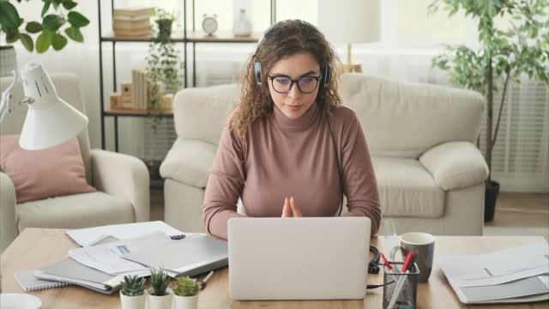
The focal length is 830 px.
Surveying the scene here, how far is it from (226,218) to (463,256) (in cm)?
59

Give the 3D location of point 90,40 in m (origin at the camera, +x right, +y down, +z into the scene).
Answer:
(-1.12, -0.69, 5.03)

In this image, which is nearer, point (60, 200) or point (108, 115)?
point (60, 200)

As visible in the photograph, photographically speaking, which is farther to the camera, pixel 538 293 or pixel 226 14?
pixel 226 14

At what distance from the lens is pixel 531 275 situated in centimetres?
182

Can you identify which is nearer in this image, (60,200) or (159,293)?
(159,293)

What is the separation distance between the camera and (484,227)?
14.5 ft

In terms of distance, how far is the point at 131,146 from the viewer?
5.19 metres

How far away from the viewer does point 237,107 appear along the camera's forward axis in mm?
2275

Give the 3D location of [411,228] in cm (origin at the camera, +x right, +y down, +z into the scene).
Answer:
(62, 33, 374)

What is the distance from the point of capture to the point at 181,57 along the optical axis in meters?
5.10

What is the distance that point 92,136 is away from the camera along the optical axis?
5.16 metres

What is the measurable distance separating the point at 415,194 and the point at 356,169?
156 cm

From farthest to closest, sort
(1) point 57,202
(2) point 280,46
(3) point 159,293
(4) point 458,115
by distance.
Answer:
1. (4) point 458,115
2. (1) point 57,202
3. (2) point 280,46
4. (3) point 159,293

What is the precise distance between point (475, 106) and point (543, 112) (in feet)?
3.62

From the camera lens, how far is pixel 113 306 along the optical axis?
5.57 ft

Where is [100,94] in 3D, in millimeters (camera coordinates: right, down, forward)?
(-1015, -349, 4844)

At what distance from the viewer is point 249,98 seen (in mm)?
2250

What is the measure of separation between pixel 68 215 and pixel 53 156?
37 centimetres

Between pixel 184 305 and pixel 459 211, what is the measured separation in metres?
2.35

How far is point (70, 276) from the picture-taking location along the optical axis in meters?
1.81

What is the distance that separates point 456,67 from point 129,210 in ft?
6.67

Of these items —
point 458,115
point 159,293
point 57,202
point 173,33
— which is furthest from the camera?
point 173,33
